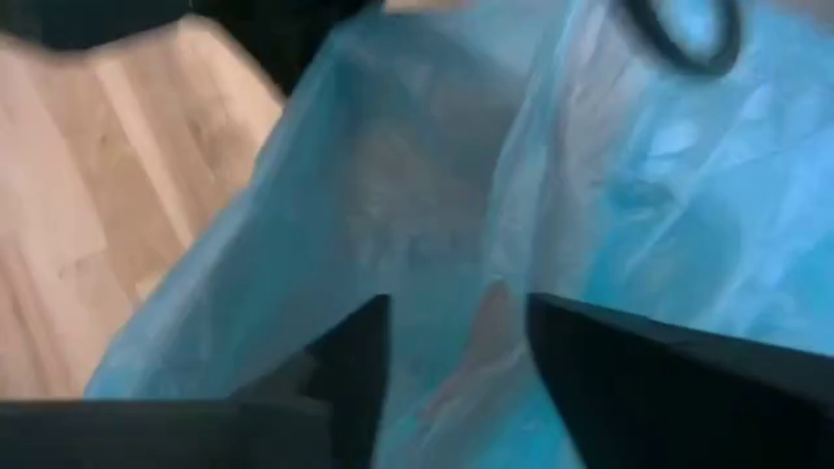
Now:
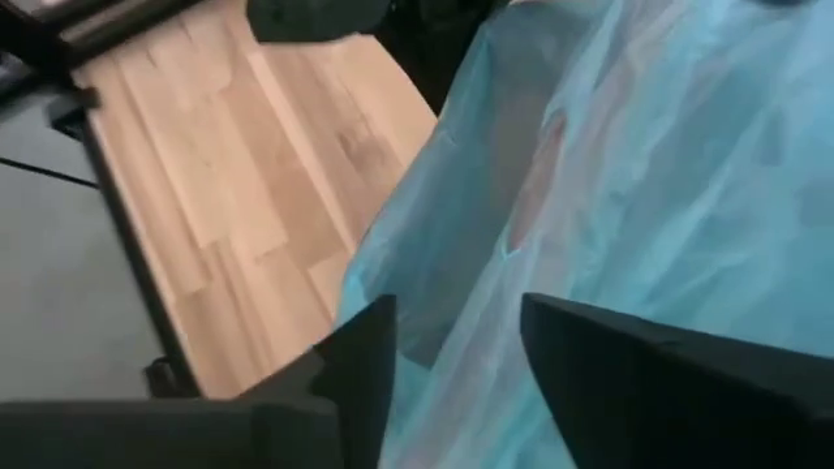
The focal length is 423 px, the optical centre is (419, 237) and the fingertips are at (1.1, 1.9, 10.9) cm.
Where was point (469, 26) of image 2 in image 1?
[319, 27]
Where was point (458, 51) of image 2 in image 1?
[304, 57]
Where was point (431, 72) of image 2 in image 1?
[286, 63]
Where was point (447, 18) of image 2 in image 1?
[305, 14]
